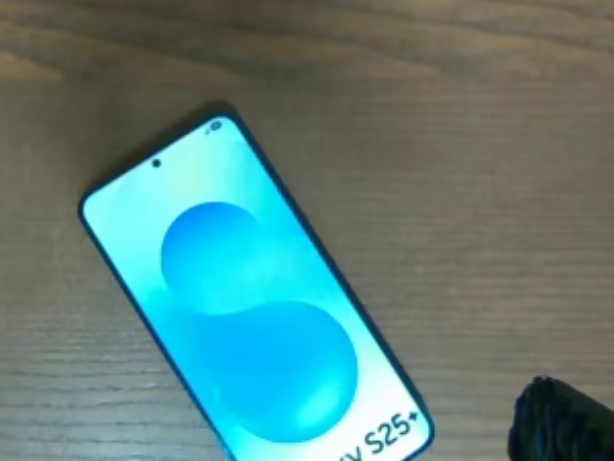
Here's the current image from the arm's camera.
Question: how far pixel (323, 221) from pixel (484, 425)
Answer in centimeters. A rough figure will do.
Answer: 11cm

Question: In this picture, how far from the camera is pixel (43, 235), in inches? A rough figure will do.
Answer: 10in

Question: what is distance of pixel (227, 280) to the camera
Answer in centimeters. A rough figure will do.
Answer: 26cm

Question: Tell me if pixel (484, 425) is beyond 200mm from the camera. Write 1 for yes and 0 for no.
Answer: 1

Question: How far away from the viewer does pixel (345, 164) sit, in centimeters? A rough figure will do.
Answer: 28cm

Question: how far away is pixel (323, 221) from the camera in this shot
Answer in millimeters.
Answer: 279mm

